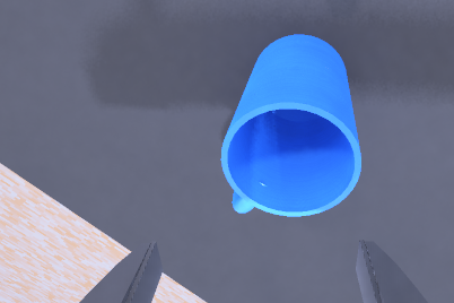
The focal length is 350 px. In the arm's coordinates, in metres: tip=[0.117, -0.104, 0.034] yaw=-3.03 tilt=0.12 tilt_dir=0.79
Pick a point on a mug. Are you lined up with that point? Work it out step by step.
Mug: pixel (293, 141)
Spot straight below the gripper: (283, 110)
Offset right in the image ≈ 0.009 m
Offset up in the image ≈ -0.009 m
Image right, in the arm's axes = (cos(yaw), sin(yaw)) = (cos(-3.03), sin(-3.03)) = (-0.994, -0.111)
Image up, in the arm's axes = (-sin(yaw), cos(yaw)) = (0.111, -0.994)
Move = offset right · image right + offset up · image up = 0.009 · (-0.994, -0.111) + (-0.009) · (0.111, -0.994) = (-0.010, 0.008) m
Goal = tip + move = (0.117, -0.104) + (-0.010, 0.008) = (0.107, -0.096) m
Distance to move = √((-0.010)² + 0.008²) = 0.013 m
Lined up (within 0.02 m)? 0.013 < 0.02, so yes
